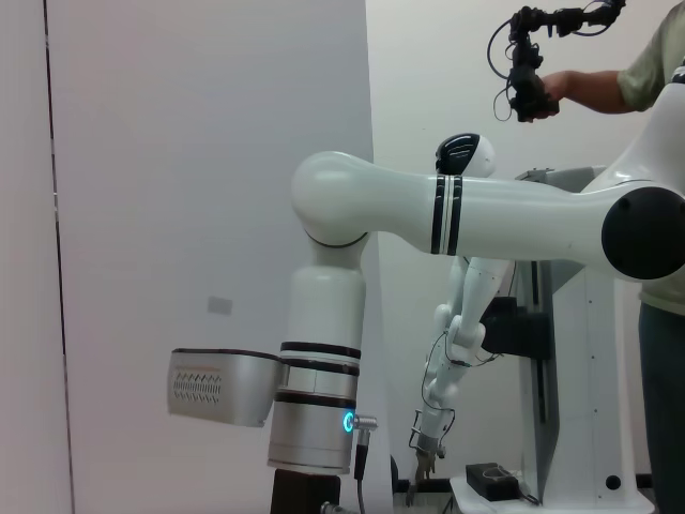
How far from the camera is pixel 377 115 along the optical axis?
249.7 centimetres

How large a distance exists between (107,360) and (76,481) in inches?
6.20

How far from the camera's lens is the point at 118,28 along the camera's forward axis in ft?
2.66

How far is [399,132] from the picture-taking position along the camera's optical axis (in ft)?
8.21

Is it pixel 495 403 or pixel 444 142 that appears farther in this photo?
pixel 495 403

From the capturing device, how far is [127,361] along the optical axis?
0.82 meters

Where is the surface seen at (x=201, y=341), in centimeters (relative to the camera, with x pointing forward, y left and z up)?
(82.0, 16.7, -10.2)

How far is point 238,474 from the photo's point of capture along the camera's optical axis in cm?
81.8

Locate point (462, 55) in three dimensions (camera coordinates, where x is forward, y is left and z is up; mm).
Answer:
(2450, -478, 765)

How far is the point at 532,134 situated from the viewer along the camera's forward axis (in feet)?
8.18

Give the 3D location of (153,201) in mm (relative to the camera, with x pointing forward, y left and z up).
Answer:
(818, 227, 73)

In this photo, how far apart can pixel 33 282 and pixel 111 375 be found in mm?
149

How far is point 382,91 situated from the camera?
8.144 ft

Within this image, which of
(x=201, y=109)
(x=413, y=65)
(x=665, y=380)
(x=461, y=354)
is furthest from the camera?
(x=413, y=65)

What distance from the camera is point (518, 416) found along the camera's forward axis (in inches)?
102.65

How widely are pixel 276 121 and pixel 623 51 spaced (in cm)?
211.6

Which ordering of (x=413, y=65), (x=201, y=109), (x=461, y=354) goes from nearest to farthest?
(x=201, y=109)
(x=461, y=354)
(x=413, y=65)

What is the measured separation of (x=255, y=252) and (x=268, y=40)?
10.29 inches

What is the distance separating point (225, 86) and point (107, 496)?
0.53 metres

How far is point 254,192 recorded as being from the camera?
812 mm

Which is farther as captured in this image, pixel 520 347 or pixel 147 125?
pixel 520 347

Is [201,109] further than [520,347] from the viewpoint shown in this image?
No

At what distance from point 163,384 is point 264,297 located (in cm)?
16.8
